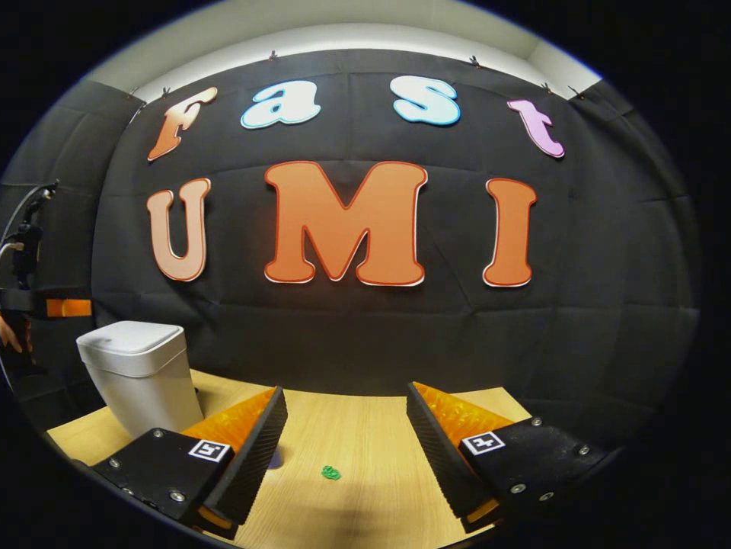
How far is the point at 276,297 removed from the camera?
549 mm

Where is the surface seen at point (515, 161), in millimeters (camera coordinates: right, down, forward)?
(393, -326, 472)

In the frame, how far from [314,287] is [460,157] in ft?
1.60

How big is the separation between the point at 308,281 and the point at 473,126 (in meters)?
0.61

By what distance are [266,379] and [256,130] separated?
0.80m

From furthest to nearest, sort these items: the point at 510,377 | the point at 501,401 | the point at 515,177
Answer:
the point at 510,377, the point at 501,401, the point at 515,177

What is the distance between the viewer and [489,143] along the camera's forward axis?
470 millimetres

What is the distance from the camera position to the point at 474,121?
465 mm

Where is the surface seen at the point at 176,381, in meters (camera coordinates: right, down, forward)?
(-0.361, 0.237, 0.322)

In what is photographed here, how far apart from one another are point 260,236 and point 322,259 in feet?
0.53

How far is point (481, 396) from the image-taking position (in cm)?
57.9

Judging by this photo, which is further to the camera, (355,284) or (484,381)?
(484,381)

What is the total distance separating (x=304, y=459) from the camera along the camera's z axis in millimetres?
350

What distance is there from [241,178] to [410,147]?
40.9 centimetres

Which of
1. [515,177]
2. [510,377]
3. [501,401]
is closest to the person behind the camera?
[515,177]

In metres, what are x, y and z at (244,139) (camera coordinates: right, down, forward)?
(-0.303, -0.409, 0.487)

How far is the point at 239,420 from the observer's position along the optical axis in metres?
0.09

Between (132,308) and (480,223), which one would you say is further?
(132,308)

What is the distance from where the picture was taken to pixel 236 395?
1.826 feet

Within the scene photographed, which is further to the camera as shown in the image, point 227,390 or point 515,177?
point 227,390

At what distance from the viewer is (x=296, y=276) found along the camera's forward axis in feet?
1.74

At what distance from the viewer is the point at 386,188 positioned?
0.48 metres

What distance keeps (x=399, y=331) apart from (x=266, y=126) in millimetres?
682
